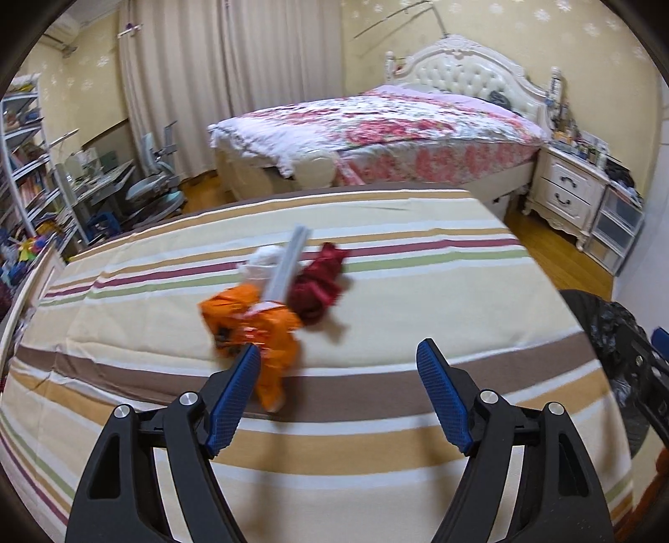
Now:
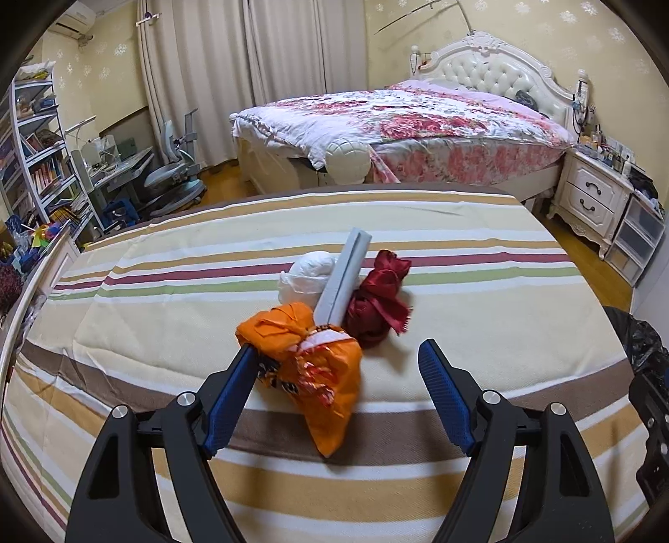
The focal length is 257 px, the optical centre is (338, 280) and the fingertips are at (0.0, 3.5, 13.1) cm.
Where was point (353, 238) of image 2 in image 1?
[296, 232]
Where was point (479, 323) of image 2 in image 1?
[415, 300]
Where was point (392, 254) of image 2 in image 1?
[334, 245]
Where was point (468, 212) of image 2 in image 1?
[416, 207]
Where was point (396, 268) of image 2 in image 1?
[335, 257]
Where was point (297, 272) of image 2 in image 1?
[251, 262]
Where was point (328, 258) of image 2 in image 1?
[279, 250]
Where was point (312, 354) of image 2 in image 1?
[252, 318]
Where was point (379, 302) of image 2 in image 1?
[316, 283]
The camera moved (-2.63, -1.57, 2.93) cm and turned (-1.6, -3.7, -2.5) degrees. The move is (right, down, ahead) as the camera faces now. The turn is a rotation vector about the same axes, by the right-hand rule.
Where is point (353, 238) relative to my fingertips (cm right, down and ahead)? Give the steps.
Same point in image 1: (296, 232)
Lens distortion: small
Corrected for the turn = (296, 232) rotated by (1.6, 3.7, 2.5) degrees = (315, 224)
Disparity in x = 315 - 353 = -38 px
Pixels from centre = 315 - 338 = -23 px
Depth = (focal length * move right - pixels from centre * move ahead) / disparity = (257 * (-2.63) - (-23) * 2.93) / (-38) = (-675.91 - (-67.39)) / (-38) = -608.52 / (-38) = 16.0 cm
Right of the camera = (x - centre x) * depth / focal length = (353 - 338) * 16.0 / 257 = 0.9 cm
Down from the camera = (y - centre y) * depth / focal length = (238 - 280) * 16.0 / 257 = -2.6 cm
From the fingertips = (right, down, depth) - fingertips = (0.9, -2.6, 16.0) - (0.0, 3.5, 13.1) = (0.9, -6.1, 2.9) cm
Between the fingers? no
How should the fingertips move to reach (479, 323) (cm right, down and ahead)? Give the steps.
Same point in image 1: (415, 300)
Lens distortion: too large to triangulate
Estimated depth ~ 15.1 cm
Right of the camera ~ 9.4 cm
Down from the camera ~ 2.8 cm
From the fingertips = (right, down, depth) - fingertips = (9.4, 2.8, 15.1) - (0.0, 3.5, 13.1) = (9.4, -0.7, 2.0) cm
Between the fingers? no
